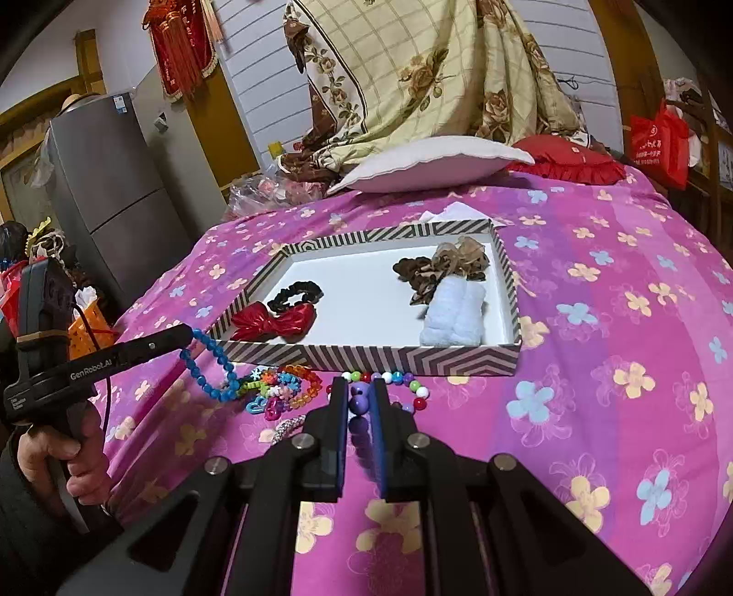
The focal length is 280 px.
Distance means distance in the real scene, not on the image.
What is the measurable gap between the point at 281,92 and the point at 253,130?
261mm

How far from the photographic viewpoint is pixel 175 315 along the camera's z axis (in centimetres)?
49.2

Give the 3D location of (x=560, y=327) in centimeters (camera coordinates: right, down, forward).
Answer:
(19.5, 1.3, 21.1)

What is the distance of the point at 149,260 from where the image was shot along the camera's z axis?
1.18 meters

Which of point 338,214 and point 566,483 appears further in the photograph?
point 338,214

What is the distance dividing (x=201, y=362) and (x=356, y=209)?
0.43m

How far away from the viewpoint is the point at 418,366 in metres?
0.22

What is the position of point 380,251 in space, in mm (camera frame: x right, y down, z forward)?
(41, -93, 413)

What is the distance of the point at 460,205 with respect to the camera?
1.519ft

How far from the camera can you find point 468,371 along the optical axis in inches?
8.12

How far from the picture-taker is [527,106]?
2.035 feet

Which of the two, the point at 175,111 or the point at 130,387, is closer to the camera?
the point at 130,387

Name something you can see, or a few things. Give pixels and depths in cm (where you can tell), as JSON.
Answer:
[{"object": "pale blue scrunchie", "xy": [454, 316], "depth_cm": 21.3}, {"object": "purple bead bracelet", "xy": [358, 398]}, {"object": "multicoloured bead bracelet", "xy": [402, 380]}, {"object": "blue bead bracelet", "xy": [206, 371]}, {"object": "red cushion", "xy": [567, 158], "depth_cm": 43.9}, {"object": "black scrunchie", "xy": [295, 293], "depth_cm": 39.1}]

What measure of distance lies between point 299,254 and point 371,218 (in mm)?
180

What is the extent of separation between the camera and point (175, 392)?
302 millimetres

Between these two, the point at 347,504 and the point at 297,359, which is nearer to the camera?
the point at 347,504

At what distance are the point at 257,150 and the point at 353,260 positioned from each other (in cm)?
120.8

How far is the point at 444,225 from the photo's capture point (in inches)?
14.11
